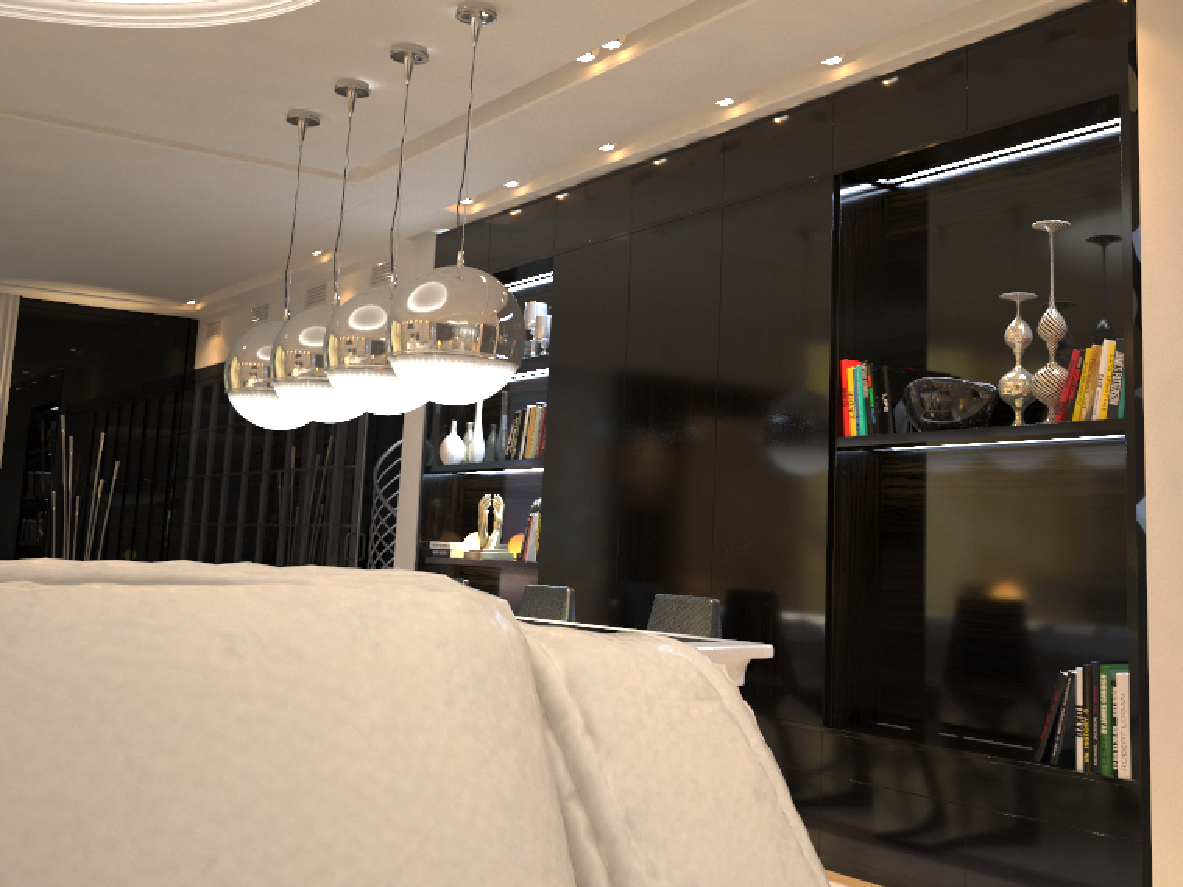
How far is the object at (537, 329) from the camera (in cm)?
672.1
